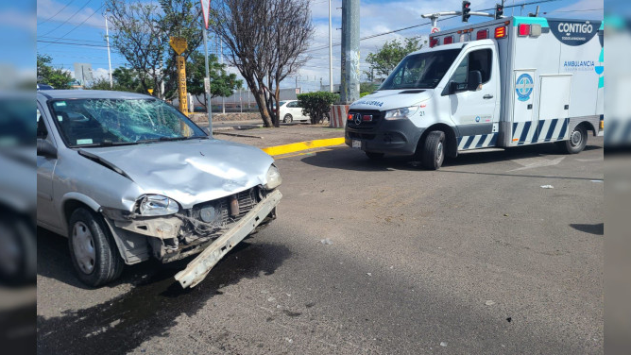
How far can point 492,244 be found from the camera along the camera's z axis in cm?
473

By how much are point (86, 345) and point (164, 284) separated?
96 cm

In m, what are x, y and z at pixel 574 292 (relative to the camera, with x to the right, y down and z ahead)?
(2.12, 0.94, 3.60)

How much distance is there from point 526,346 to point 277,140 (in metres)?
11.0

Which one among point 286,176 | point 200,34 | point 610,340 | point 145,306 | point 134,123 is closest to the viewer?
point 610,340

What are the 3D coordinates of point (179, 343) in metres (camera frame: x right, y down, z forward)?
(-0.91, 1.12, 3.00)

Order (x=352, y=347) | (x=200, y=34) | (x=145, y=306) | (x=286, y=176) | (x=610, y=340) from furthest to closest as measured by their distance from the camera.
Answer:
(x=200, y=34)
(x=286, y=176)
(x=145, y=306)
(x=352, y=347)
(x=610, y=340)

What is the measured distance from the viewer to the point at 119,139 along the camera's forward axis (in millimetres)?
4449

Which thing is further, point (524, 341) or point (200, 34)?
point (200, 34)

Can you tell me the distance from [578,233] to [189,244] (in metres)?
4.25

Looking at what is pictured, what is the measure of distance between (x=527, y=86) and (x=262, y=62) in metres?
10.4

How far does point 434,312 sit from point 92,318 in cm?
256

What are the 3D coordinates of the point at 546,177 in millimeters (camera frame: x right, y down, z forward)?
(4235, 8, 8057)

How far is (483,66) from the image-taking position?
9.14 m

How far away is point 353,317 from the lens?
3.27 metres

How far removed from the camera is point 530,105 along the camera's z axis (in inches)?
372

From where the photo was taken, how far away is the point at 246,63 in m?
16.8

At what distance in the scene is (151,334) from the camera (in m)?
3.11

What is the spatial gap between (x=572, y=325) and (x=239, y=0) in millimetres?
15482

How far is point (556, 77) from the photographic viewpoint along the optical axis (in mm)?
9570

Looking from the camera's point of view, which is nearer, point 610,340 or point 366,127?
point 610,340

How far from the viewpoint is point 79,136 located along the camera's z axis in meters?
4.23

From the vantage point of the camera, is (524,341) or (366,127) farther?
(366,127)
